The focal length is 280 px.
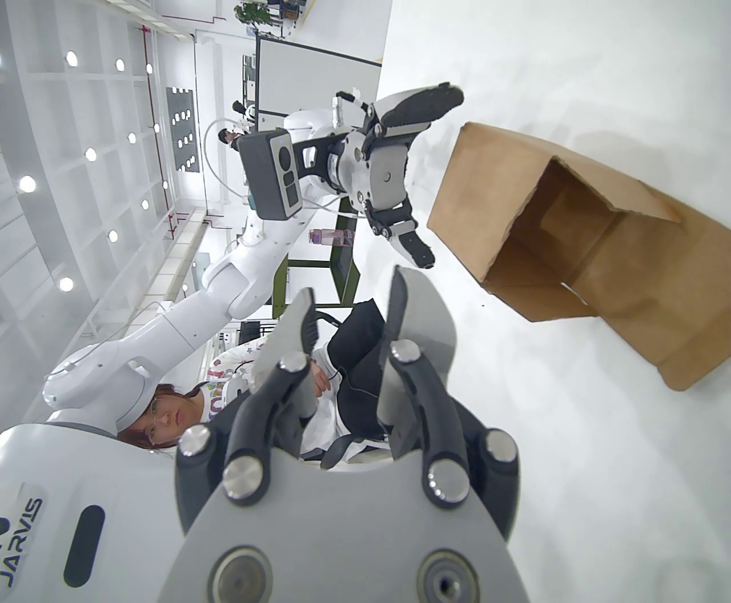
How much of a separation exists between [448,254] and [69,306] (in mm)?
5868

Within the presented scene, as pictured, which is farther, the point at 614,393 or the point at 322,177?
the point at 322,177

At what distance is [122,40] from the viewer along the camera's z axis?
433.4 cm

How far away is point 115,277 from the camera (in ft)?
15.979

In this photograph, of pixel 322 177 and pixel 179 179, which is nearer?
pixel 322 177

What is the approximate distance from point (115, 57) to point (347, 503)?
7180 millimetres

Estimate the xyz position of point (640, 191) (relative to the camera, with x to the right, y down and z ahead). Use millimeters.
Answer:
(153, -50, 133)

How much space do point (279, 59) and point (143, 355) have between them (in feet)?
4.661

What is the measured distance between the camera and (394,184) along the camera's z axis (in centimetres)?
25.1

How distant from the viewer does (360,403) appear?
79.9cm

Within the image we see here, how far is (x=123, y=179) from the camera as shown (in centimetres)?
486.2

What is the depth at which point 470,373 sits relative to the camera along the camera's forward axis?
0.306m

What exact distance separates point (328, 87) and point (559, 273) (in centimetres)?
147.2

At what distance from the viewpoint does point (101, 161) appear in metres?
4.347

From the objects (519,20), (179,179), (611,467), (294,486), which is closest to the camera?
(294,486)

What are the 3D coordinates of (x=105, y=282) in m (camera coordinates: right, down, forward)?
(-4.514, -0.049, 4.676)

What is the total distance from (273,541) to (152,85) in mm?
7584

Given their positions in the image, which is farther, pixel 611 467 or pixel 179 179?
pixel 179 179

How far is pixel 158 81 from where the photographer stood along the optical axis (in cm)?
502.3

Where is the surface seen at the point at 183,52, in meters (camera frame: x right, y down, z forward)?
(-3.301, -4.431, 4.846)

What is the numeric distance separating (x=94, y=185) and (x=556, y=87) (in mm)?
6267

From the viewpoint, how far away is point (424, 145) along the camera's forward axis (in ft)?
1.190

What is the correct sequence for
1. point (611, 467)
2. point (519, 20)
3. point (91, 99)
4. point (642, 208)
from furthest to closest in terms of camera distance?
point (91, 99), point (519, 20), point (611, 467), point (642, 208)
